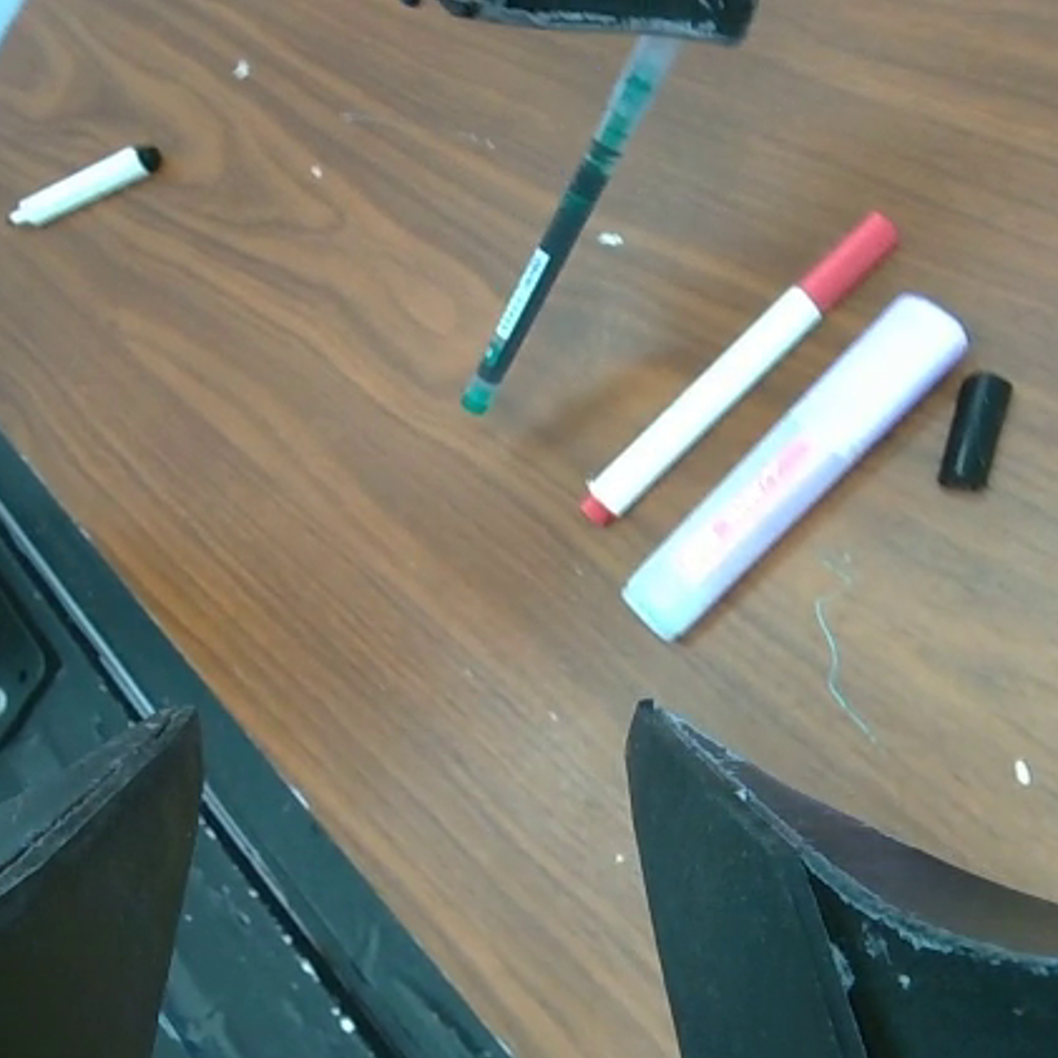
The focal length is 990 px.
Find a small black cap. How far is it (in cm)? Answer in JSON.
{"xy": [983, 398], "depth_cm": 26.4}
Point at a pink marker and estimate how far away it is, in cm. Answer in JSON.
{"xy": [797, 310], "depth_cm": 29.6}
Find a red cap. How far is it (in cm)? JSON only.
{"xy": [865, 247], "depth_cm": 28.9}
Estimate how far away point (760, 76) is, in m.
0.327
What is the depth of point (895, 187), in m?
0.296
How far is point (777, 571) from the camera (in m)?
0.293
